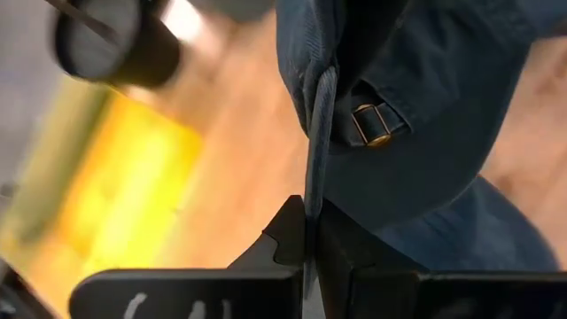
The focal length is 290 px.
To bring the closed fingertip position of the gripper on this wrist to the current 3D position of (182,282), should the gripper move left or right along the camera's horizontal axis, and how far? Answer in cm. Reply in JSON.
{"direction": "left", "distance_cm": 2.2}

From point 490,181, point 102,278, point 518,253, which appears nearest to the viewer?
point 102,278

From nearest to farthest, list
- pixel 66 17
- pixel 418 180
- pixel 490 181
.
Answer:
pixel 418 180 < pixel 490 181 < pixel 66 17

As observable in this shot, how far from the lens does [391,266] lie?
5.9cm

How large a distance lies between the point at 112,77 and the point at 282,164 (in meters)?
0.205

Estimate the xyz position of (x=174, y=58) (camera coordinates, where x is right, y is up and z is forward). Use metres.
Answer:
(-0.144, 0.134, 0.369)

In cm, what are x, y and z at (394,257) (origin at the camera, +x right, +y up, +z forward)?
(2.4, -2.1, 6.3)

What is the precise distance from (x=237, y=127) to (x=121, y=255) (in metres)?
0.235

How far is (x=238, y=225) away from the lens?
0.338 meters

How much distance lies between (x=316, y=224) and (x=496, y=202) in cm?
24.0

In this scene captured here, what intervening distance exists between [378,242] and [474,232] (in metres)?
0.213

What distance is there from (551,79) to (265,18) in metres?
0.300

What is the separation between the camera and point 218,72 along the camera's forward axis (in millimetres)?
363

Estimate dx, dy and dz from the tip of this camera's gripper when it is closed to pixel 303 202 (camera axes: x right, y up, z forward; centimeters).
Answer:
(-0.4, 0.5, -1.3)

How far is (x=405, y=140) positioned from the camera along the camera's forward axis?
17.7 cm

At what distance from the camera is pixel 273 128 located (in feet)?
1.100

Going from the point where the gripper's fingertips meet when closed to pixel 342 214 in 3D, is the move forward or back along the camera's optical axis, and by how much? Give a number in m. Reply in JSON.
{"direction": "back", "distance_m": 0.022}

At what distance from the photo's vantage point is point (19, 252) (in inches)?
15.43

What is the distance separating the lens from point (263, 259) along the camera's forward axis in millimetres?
61

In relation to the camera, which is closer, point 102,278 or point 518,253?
point 102,278

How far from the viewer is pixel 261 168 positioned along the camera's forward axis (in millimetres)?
335

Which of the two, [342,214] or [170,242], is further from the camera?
[170,242]

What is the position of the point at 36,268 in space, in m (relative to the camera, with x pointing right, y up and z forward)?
(-0.346, -0.149, 0.395)

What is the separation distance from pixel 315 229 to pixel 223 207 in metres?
0.272

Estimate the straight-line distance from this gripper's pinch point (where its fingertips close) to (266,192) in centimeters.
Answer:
22.5

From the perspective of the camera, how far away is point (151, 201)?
37.5 centimetres

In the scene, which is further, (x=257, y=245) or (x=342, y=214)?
(x=342, y=214)
